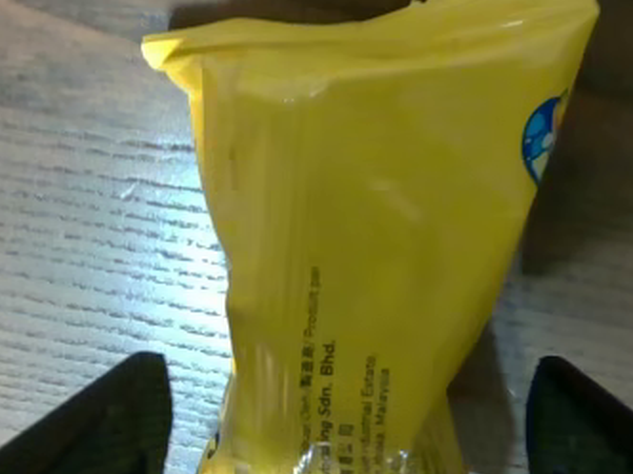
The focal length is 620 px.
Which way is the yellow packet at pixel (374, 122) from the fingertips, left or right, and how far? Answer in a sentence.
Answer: My estimate is 5 millimeters to the right.
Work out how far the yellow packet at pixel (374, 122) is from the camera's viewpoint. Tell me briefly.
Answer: Close to 77 millimeters.
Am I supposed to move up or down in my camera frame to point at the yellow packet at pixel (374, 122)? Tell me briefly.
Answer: Up, in the camera frame.
